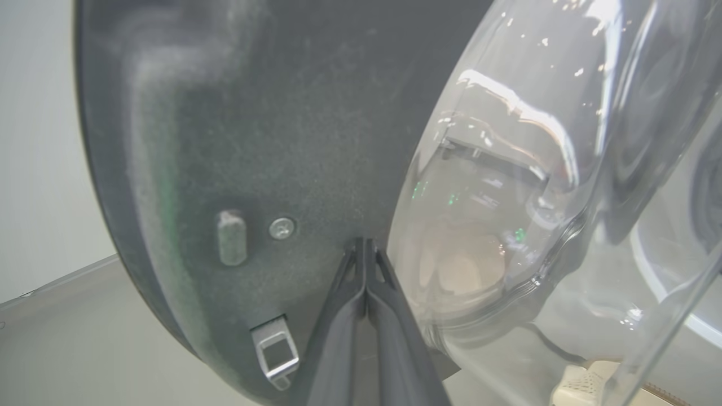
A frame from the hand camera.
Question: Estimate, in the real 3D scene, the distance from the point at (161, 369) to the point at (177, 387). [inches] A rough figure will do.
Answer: 2 inches

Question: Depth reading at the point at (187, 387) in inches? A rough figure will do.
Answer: 17 inches

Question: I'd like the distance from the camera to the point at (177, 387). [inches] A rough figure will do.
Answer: 17 inches

